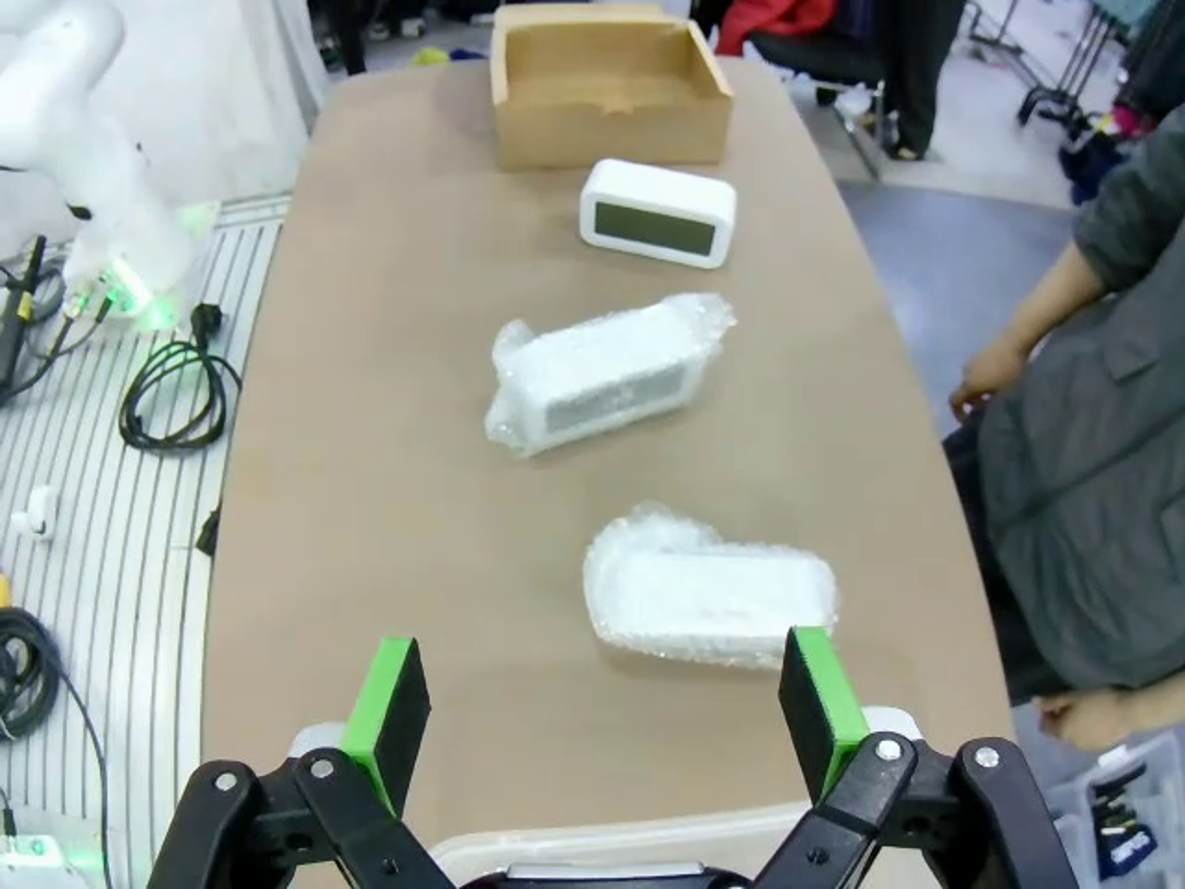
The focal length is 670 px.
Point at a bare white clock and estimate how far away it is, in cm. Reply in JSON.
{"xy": [658, 212], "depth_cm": 55.8}
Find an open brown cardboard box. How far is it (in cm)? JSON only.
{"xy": [610, 84], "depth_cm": 75.1}
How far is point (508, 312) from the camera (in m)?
0.577
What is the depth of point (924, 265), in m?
1.933
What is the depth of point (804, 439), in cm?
52.3
